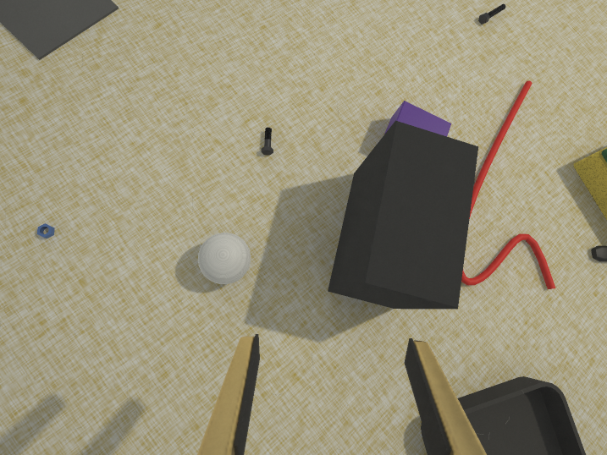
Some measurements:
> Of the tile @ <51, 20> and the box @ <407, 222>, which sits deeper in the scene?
The tile
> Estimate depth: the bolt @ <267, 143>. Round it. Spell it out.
Thirty-one centimetres
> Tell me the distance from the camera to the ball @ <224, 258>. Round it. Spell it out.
Twenty-five centimetres
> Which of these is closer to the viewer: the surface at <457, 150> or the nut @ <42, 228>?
The surface at <457, 150>
